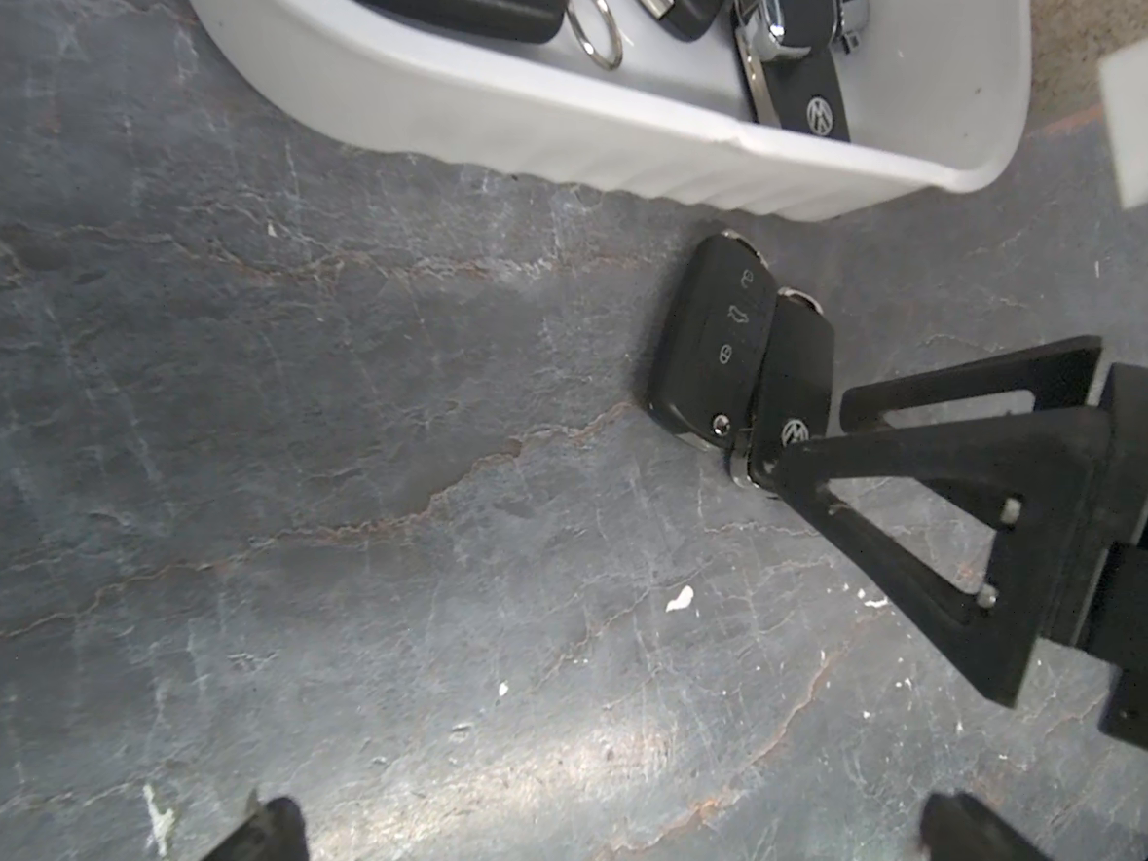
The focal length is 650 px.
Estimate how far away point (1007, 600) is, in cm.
15.4
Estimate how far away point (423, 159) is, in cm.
17.7
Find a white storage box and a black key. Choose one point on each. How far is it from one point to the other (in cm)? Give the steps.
White storage box: pixel (398, 89), depth ≈ 12.1 cm
Black key: pixel (703, 372), depth ≈ 20.4 cm
Offset across the image ≈ 7.8 cm
Depth offset = 20.4 - 12.1 = 8.3 cm
Total distance = sqrt(offset across the image^2 + depth offset^2) = sqrt(7.8^2 + 8.3^2) = 11.4 cm
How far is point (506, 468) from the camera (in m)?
0.19
